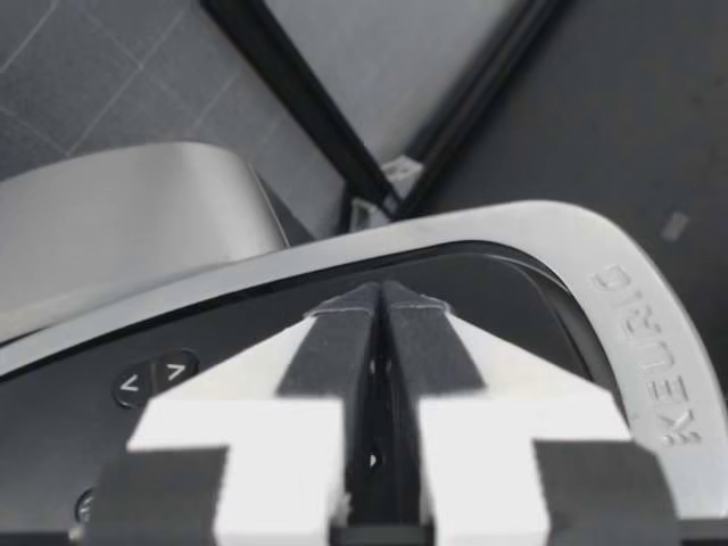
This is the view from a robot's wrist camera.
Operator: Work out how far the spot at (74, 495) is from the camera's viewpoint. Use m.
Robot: 0.172 metres.
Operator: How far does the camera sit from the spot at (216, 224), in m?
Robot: 0.220 metres.
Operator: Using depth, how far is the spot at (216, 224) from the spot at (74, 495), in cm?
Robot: 8.6 centimetres.
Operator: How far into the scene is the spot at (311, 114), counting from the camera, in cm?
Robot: 40.5 centimetres.
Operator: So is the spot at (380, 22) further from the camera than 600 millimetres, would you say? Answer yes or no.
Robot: No.
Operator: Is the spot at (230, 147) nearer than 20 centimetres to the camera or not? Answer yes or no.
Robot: No.
